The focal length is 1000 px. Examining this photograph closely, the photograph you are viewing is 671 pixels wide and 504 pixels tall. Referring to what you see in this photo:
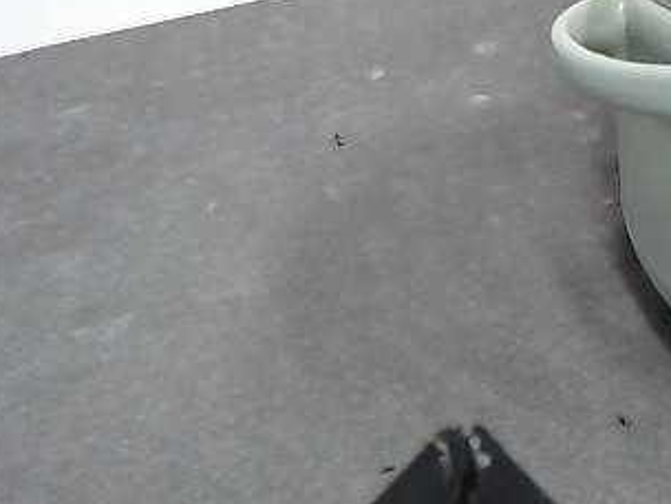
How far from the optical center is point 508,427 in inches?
12.02

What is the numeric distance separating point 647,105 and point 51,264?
12.78 inches

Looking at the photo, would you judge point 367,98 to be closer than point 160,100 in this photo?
Yes

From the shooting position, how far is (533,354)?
33.3cm

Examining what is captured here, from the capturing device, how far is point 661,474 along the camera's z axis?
0.895 feet

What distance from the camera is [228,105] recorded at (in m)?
0.596

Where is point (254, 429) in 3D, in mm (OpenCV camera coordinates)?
(-26, 59, 336)

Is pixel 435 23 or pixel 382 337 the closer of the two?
pixel 382 337

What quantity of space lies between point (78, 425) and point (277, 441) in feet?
0.251

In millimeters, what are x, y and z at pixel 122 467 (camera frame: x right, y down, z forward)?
(-68, 70, 336)

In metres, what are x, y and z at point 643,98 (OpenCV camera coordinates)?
(0.068, -0.034, 0.216)

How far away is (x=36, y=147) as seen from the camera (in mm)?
605

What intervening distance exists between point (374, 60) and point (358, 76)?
2.2cm

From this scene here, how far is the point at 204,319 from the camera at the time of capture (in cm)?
40.2

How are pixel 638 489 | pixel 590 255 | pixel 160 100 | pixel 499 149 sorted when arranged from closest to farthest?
1. pixel 638 489
2. pixel 590 255
3. pixel 499 149
4. pixel 160 100

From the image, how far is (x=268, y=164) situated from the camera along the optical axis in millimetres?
513

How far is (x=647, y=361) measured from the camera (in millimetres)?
315

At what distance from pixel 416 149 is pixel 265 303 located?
0.131 metres

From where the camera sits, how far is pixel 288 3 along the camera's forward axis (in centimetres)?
74.2

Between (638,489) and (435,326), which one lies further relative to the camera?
(435,326)

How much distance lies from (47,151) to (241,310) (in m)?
0.247

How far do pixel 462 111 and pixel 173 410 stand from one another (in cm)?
23.6

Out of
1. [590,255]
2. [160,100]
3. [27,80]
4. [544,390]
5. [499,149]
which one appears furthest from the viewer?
[27,80]
